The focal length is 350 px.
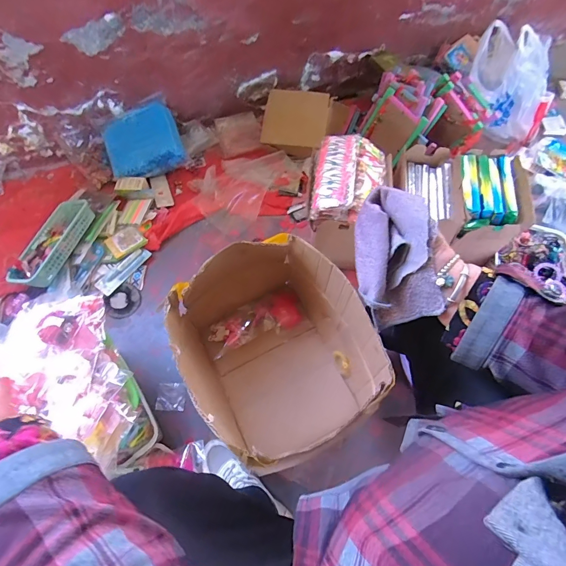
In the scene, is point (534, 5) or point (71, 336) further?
point (534, 5)

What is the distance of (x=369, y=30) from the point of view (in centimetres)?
122.9

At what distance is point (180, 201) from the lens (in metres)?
1.097

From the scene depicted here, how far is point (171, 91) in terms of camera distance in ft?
3.649

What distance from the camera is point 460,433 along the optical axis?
0.910 feet

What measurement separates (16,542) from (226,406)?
0.536m

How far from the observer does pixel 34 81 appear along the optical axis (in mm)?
937

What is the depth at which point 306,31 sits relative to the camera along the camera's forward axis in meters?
1.153

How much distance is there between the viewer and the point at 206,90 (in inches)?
45.53

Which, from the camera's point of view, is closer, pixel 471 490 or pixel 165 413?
pixel 471 490

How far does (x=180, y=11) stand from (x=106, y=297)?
0.786 metres

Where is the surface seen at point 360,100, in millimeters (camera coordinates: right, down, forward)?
(284, -669, 1285)

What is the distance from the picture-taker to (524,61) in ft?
3.344

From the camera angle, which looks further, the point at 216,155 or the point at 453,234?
the point at 216,155

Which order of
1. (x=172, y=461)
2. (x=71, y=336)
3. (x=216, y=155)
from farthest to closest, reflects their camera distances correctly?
(x=216, y=155) > (x=172, y=461) > (x=71, y=336)

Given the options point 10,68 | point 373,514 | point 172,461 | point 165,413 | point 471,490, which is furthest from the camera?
point 10,68

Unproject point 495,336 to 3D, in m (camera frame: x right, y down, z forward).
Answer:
(0.219, 0.055, 0.360)

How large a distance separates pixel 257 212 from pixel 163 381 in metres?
0.561

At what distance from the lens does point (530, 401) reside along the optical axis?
0.943 ft

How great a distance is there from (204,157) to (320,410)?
0.888 m

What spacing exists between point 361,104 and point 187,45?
24.89 inches

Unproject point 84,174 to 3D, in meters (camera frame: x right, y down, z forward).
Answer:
(-0.623, -0.341, 1.102)

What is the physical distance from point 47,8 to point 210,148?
51.7 cm
